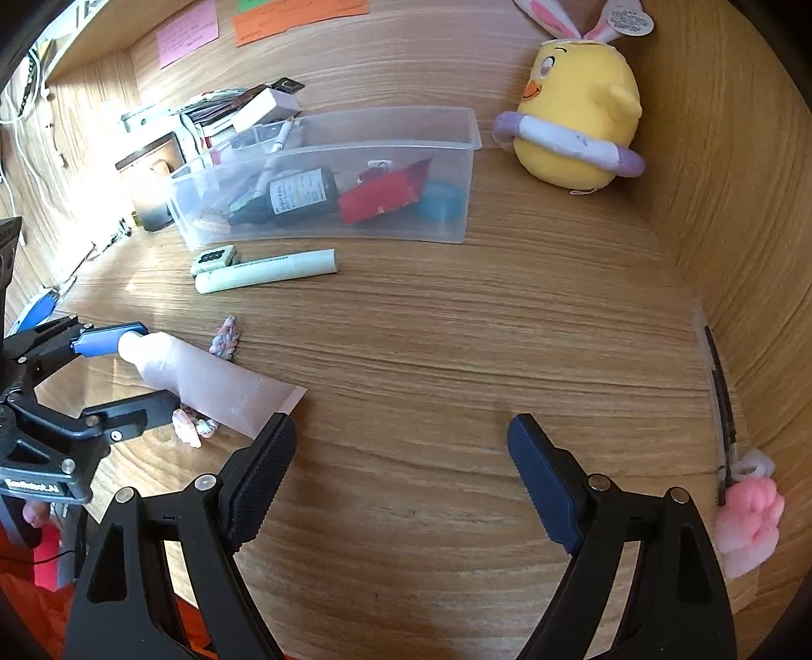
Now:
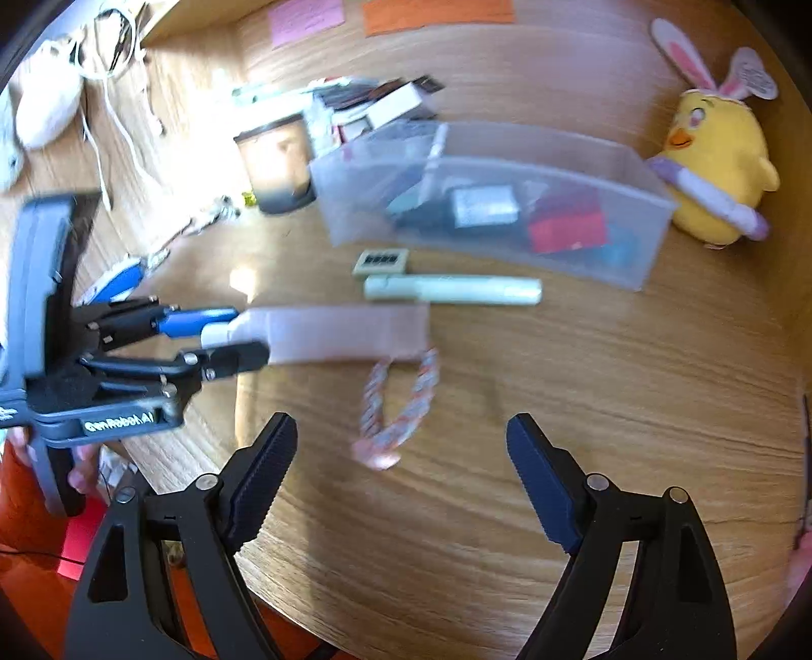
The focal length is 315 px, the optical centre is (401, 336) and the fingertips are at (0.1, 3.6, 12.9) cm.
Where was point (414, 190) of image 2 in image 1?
[254, 188]
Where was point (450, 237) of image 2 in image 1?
[279, 225]
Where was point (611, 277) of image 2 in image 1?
[429, 234]
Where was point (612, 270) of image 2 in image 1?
[427, 226]
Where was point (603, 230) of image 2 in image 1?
[406, 189]
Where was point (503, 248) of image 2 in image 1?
[326, 225]
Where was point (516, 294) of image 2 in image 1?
[313, 265]
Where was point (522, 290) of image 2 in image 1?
[318, 261]
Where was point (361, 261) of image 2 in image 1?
[197, 261]
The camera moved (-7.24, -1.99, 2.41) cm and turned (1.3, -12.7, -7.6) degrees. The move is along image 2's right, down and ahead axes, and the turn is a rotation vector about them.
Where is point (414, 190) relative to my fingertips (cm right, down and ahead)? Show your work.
Match in image 1: (254, 188)
Lens distortion: too large to triangulate
Depth by eye ≈ 19.6 cm
Right of the camera ≈ 0.9 cm
Down from the camera ≈ -9.9 cm
Offset = (right, down, depth) − fingertips = (0.9, -9.9, 19.6) − (0.1, 3.6, 12.9) = (0.8, -13.5, 6.7) cm
Is that point where the fingertips would close? no
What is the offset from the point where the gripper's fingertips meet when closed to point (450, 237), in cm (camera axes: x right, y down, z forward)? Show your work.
Match in image 1: (279, 225)
Lens distortion: too large to triangulate
Depth by eye ≈ 21.7 cm
Right of the camera ≈ 3.6 cm
Down from the camera ≈ -7.1 cm
Offset = (right, down, depth) − fingertips = (3.6, -7.1, 21.7) − (0.1, 3.6, 12.9) = (3.5, -10.7, 8.8) cm
Is that point where the fingertips would close? no
